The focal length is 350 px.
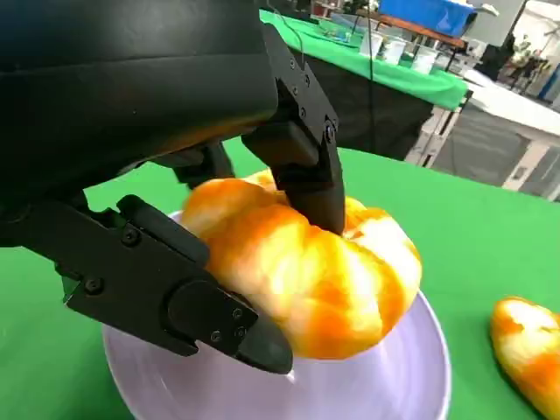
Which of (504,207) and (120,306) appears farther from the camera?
(504,207)

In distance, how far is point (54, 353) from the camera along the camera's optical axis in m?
0.17

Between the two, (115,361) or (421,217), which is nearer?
(115,361)

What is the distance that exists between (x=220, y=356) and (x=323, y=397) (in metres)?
0.06

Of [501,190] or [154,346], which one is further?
[501,190]

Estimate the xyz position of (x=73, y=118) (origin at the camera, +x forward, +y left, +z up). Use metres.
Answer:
(0.056, 0.035, 0.015)

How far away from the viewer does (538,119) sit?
3.379ft

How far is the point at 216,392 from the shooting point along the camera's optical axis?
0.17 metres

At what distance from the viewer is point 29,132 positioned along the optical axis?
54 mm

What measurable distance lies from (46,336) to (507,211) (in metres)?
0.51

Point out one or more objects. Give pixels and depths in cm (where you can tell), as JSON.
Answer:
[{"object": "plate", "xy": [377, 386], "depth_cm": 19.2}, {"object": "bread", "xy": [324, 272]}]

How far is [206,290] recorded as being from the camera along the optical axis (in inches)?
3.55

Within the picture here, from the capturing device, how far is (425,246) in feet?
1.09

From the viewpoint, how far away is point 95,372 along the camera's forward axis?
16.3 centimetres

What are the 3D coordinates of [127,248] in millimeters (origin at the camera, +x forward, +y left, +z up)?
(80, 36, -9)

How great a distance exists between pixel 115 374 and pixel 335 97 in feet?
2.75

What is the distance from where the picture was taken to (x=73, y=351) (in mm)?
168

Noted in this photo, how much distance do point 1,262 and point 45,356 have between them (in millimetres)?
74
